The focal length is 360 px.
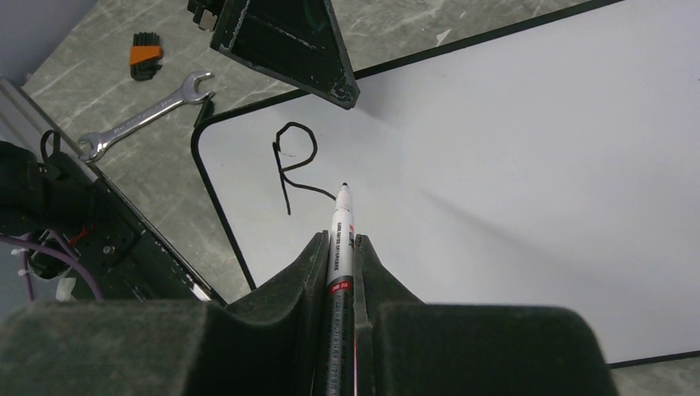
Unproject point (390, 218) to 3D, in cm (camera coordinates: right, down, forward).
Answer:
(2.6, 1.7, 27.4)

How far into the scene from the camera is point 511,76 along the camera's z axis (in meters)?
0.235

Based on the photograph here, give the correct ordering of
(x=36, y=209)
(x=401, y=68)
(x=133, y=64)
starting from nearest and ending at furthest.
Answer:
(x=401, y=68), (x=36, y=209), (x=133, y=64)

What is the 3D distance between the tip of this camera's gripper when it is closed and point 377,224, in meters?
0.129

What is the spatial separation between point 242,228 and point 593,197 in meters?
0.270

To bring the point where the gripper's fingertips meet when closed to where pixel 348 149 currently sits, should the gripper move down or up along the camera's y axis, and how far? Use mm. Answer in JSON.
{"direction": "up", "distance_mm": 52}

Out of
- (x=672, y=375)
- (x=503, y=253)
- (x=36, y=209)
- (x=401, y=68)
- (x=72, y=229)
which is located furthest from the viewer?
(x=72, y=229)

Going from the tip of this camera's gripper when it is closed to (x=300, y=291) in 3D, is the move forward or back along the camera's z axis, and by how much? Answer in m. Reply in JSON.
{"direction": "back", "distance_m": 0.064}

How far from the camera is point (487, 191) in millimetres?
263

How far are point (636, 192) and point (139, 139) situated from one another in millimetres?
569

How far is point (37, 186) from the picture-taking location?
39.0 centimetres

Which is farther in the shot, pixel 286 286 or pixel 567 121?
pixel 567 121

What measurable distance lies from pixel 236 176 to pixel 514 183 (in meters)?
0.207

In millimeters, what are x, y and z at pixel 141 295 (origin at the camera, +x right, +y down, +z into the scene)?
(-268, 124, 443)

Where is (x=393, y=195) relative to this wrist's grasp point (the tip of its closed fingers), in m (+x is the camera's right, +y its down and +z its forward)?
(0.033, -0.019, 0.117)

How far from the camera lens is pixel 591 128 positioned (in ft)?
0.800

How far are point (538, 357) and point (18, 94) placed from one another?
782mm

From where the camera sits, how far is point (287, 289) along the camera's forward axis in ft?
0.284

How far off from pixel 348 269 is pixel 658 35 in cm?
24.6

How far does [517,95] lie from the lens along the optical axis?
0.782 feet

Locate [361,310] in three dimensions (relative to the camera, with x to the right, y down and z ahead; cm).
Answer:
(0.1, 2.4, 7.7)

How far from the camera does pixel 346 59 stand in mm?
207

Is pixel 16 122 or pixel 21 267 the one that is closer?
pixel 21 267

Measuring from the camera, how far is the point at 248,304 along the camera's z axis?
7.6cm

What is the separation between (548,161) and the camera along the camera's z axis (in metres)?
0.253

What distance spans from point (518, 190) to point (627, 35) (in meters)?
0.116

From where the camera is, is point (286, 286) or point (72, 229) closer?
point (286, 286)
